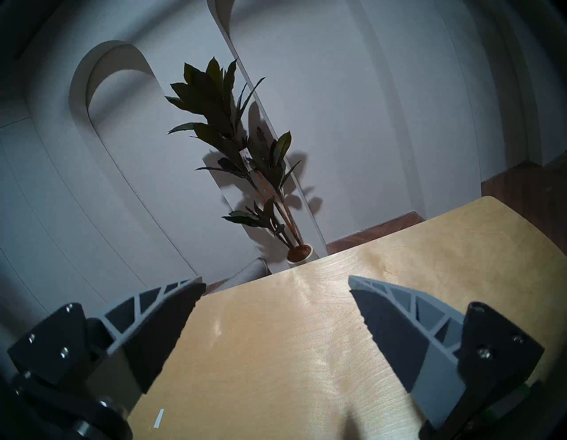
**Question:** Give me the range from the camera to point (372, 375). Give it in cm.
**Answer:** 28.5 cm

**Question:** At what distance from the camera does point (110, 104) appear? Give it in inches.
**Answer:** 55.9 in

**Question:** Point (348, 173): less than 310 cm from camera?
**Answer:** Yep

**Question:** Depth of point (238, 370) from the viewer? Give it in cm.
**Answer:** 39.2 cm

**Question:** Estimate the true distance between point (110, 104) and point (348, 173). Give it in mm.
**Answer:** 1912 mm

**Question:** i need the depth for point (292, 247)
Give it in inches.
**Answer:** 62.2 in

